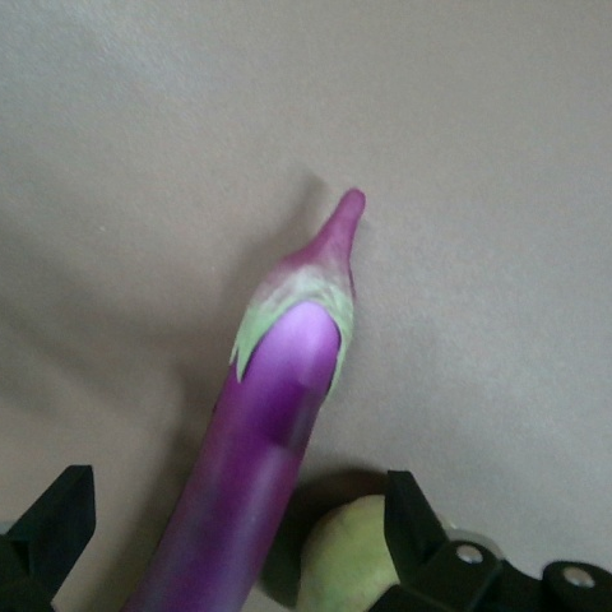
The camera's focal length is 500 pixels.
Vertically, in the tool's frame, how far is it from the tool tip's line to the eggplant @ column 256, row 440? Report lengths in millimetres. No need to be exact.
up: 20 mm
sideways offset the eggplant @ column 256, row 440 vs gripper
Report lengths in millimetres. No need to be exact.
right: 5 mm
